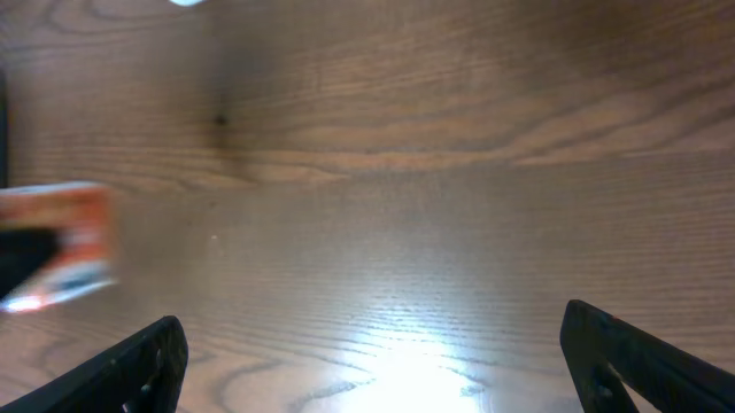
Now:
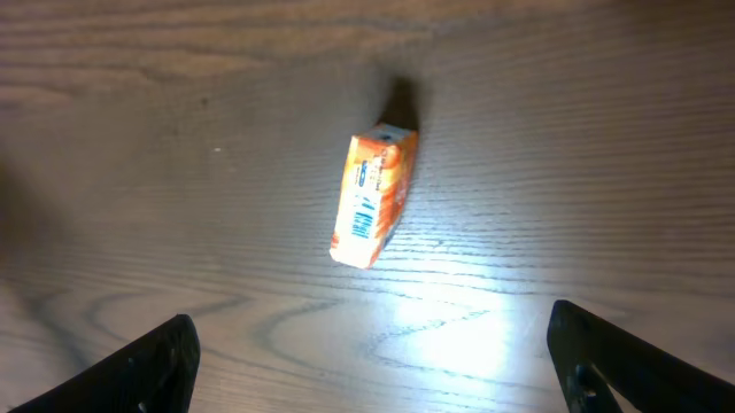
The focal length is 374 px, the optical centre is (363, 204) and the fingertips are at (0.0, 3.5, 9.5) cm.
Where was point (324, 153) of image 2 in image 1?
[287, 245]
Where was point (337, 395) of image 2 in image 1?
out of view
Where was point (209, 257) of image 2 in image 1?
[192, 318]
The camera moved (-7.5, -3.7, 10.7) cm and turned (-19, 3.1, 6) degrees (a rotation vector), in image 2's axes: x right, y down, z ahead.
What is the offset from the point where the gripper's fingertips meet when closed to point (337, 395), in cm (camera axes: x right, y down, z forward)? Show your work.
Same point in image 1: out of view, so can't triangulate
Estimated depth ≈ 32.6 cm
Right of the camera ≈ -2.4 cm
Down from the camera ≈ 16.8 cm
From the fingertips = (right, down, depth) − fingertips = (-2.4, 16.8, 32.6) − (0.0, 3.5, 9.5) = (-2.4, 13.3, 23.1) cm
If I closed now, would that point be between the fingertips? no
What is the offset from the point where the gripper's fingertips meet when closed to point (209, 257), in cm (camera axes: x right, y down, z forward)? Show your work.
Same point in image 1: (192, 318)
Lens distortion: small
Corrected for the turn = (192, 318) rotated by (19, -3.1, -6) degrees = (183, 210)
Shift in y = 210 − 257 = -47 px
Pixels from centre = 210 − 204 = 6 px
Depth = (focal length × move down − pixels from centre × move ahead) / shift = (374 × (-3.7) − 6 × 10.7) / (-47) = (-1383.8 − 64.2) / (-47) = -1448 / (-47) = 30.8 cm
Right of the camera = (x − centre x) × depth / focal length = (209 − 363) × 30.8 / 374 = -12.7 cm
Down from the camera = (y − centre y) × depth / focal length = (257 − 204) × 30.8 / 374 = 4.4 cm
From the fingertips = (right, down, depth) − fingertips = (-12.7, 4.4, 30.8) − (0.0, 3.5, 9.5) = (-12.7, 0.9, 21.3) cm
If I closed now, would that point be between the fingertips? no
